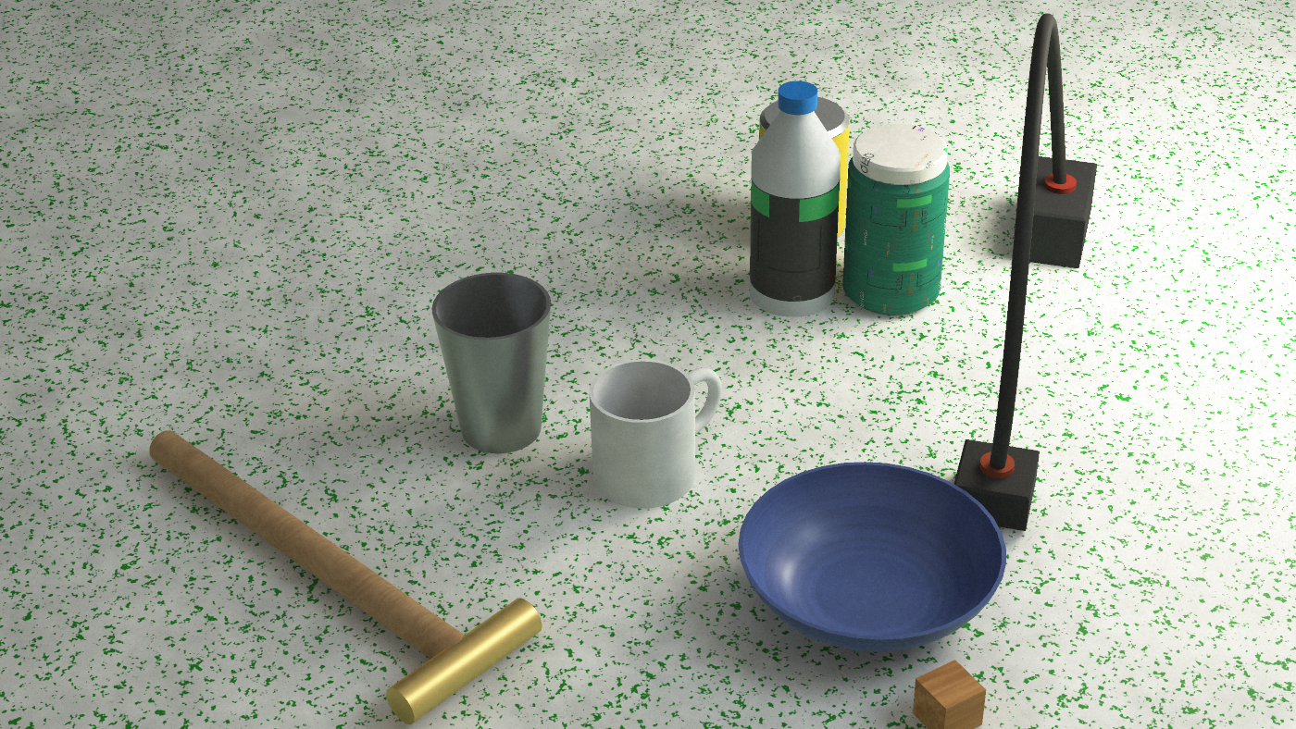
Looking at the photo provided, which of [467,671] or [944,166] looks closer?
[467,671]

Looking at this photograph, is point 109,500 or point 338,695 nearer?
point 338,695

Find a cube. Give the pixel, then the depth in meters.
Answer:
[949, 698], 1.209 meters

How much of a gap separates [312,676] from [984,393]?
553mm

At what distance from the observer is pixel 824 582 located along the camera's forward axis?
4.376 ft

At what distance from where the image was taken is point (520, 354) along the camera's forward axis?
1400 millimetres

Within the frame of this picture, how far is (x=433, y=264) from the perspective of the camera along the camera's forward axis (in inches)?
65.53

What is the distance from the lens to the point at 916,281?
1.57 meters

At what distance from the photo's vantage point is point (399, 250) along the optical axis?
5.521 feet

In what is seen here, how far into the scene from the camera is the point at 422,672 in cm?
124.2

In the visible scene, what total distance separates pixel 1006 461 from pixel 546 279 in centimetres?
44.4

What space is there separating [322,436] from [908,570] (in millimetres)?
448

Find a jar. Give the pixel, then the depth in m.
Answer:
[895,218], 1.531 m

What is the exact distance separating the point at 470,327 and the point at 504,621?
10.61 inches

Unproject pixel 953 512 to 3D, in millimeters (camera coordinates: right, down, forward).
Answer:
(207, 101, 1348)

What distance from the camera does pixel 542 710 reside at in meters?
1.25

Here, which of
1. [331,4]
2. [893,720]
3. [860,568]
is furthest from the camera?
[331,4]

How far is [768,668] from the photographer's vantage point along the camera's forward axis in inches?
50.21

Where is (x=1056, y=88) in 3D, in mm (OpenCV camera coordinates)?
(326, -220, 1584)
